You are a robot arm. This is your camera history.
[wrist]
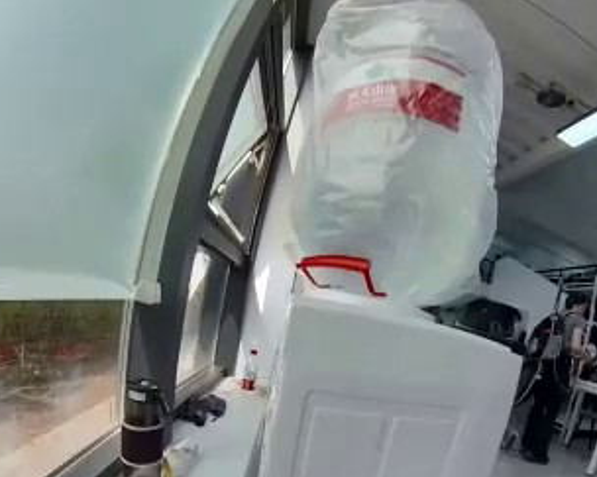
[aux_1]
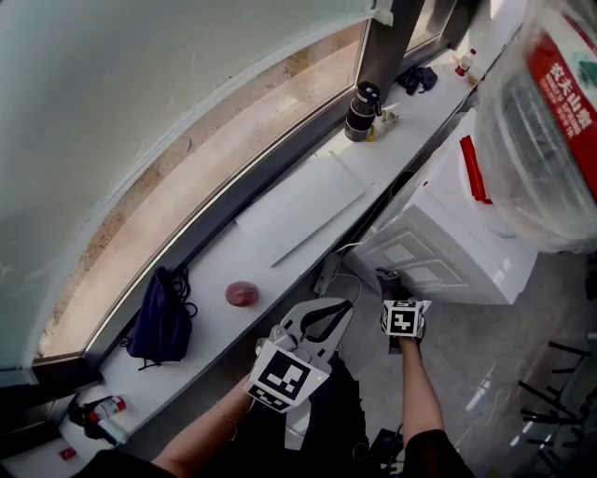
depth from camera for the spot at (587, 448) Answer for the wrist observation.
~167.7 centimeters

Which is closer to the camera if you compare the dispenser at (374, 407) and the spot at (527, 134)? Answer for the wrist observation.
the dispenser at (374, 407)

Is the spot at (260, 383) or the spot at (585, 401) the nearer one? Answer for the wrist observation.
the spot at (260, 383)

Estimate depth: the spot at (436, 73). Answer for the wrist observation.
~34.7 centimeters

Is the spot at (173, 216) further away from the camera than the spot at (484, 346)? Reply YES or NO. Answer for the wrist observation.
YES

